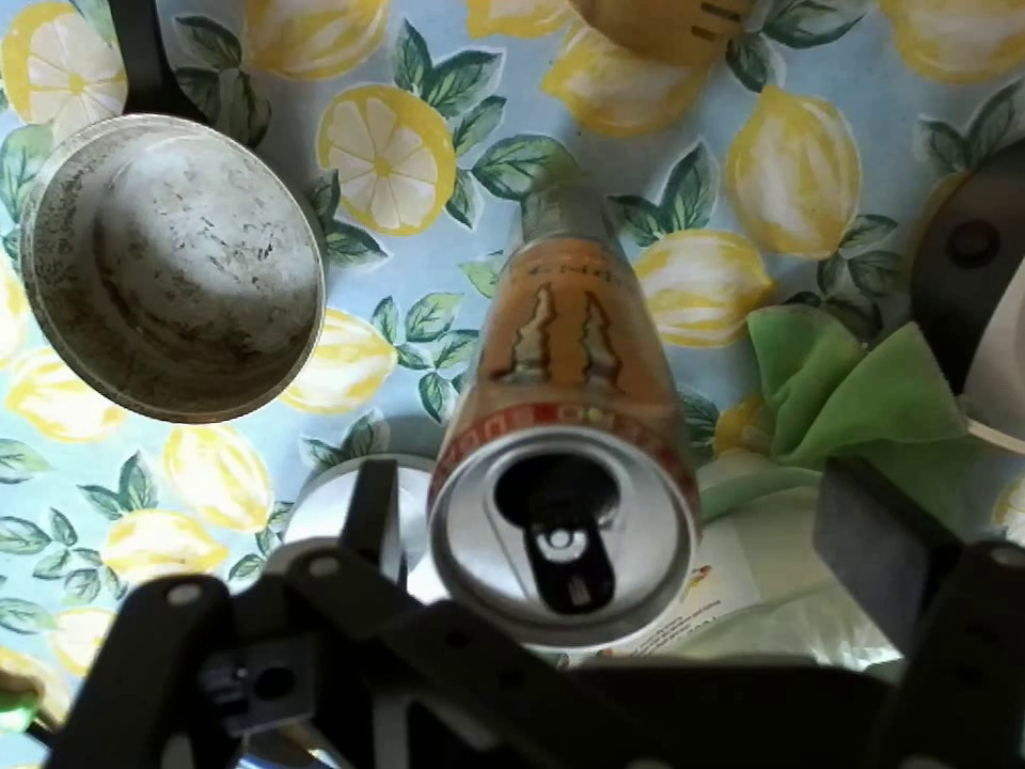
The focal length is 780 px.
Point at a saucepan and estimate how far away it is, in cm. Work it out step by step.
Location: (169, 233)
Endpoints: (35, 314), (254, 153)
Span in pixels = sqrt((254 - 35)^2 + (314 - 153)^2) = 272 px
Real span ≈ 14.7 cm
Distance from the camera = focal length * real span / span in pixels = 780 * 14.7 / 272 = 42.2 cm
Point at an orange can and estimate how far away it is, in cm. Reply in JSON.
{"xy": [563, 495], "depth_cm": 17.2}
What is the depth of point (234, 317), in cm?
47.0
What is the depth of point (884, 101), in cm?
39.9
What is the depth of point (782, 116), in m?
0.41
